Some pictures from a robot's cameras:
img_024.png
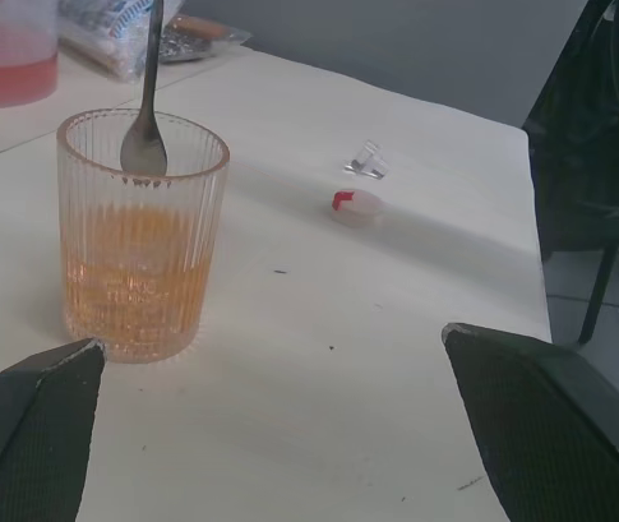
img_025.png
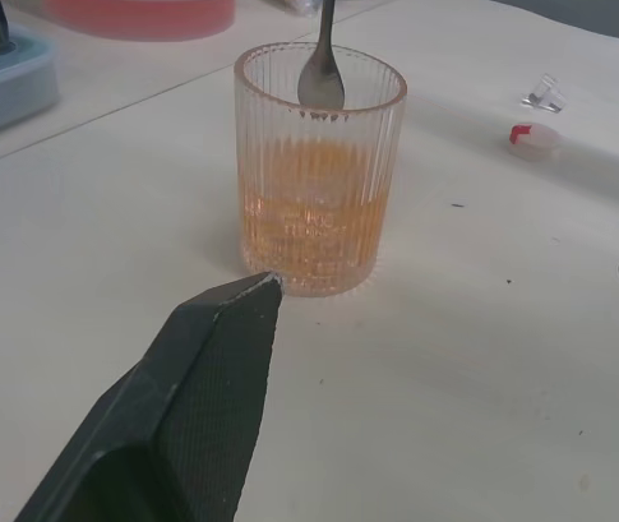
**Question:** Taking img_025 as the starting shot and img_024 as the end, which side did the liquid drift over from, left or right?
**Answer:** right

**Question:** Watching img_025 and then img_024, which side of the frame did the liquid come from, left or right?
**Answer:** right

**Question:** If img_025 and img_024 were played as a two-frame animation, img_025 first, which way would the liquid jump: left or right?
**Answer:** left

